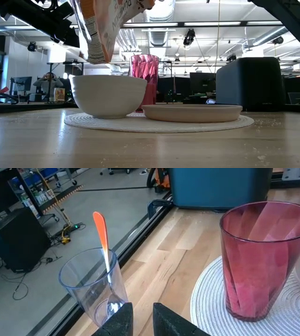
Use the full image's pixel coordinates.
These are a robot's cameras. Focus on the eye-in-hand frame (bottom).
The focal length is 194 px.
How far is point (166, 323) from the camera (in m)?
0.079
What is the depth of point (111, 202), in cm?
331.7
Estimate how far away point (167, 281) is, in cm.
40.8
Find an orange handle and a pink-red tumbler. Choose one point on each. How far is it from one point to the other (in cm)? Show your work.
Orange handle: at (101, 230), depth ≈ 26.9 cm
Pink-red tumbler: at (263, 257), depth ≈ 19.9 cm
Difference in the image plane ≈ 18.2 cm
Depth difference = 26.9 - 19.9 = 7.0 cm
Distance = sqrt(difference in the image plane^2 + depth difference^2) = sqrt(18.2^2 + 7.0^2) = 19.5 cm
